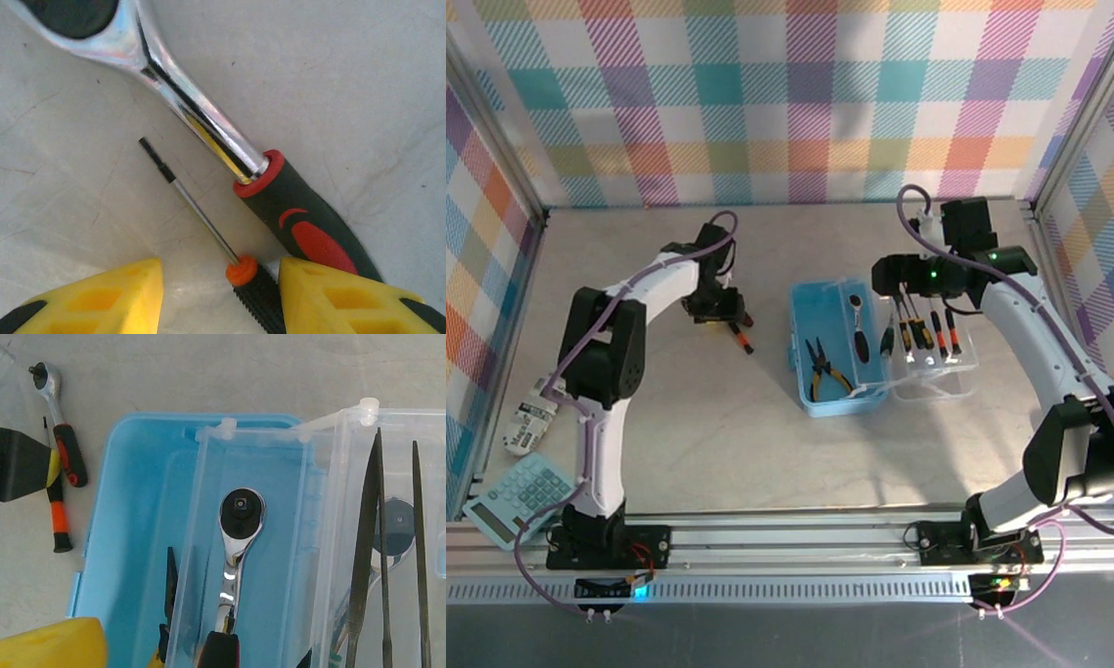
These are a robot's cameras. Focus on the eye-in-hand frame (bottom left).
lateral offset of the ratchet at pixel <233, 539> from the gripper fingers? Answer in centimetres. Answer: Maybe 2.4 cm left.
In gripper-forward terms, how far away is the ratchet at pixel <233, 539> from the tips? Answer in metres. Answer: About 0.114 m along the axis.
